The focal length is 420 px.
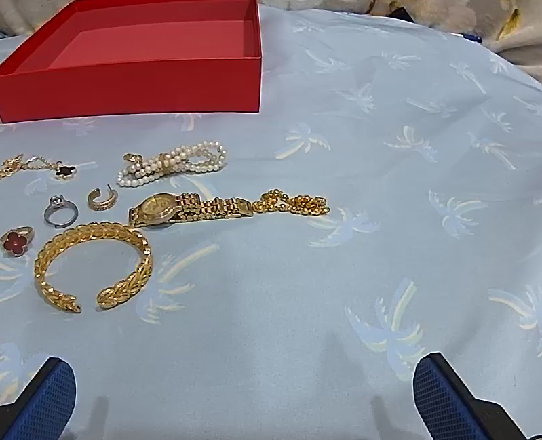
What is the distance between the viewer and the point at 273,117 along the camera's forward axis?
335 millimetres

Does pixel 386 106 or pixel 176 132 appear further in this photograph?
pixel 386 106

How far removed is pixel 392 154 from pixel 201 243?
164 mm

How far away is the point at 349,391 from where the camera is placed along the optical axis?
15.1 centimetres

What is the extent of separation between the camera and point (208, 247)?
210 millimetres

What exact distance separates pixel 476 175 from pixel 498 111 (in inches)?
6.60

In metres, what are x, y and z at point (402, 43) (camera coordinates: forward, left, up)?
(0.466, -0.163, 0.218)

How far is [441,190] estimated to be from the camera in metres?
0.27

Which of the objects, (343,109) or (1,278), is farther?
(343,109)

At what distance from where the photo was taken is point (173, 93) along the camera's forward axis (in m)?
0.32

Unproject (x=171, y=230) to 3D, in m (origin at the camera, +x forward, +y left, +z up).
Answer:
(0.220, 0.053, -0.005)

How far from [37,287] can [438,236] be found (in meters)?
0.22

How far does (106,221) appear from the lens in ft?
0.69

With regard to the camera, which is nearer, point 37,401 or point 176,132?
point 37,401

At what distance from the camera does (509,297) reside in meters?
0.19

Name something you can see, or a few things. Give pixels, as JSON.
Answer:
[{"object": "gold bangle", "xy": [91, 267]}]

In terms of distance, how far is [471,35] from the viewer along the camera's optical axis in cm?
55.9

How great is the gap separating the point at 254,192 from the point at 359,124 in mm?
134
